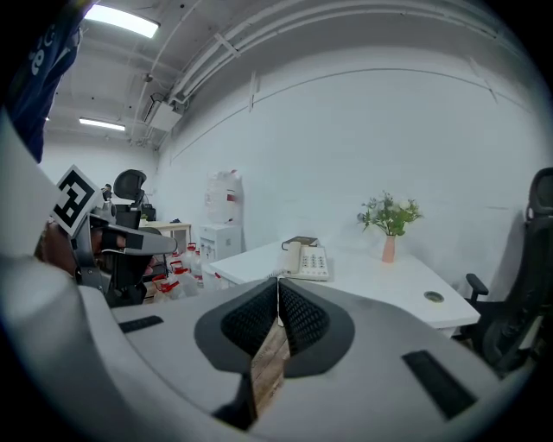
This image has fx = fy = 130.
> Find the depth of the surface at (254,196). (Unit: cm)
114.7cm
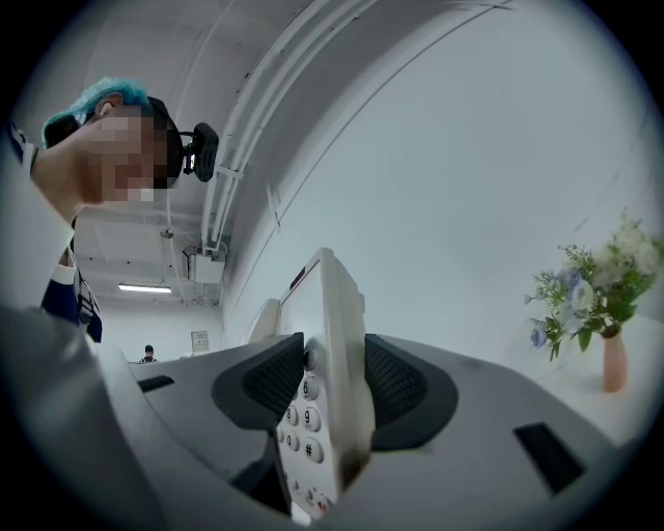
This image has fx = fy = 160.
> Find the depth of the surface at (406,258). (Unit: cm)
51.3cm
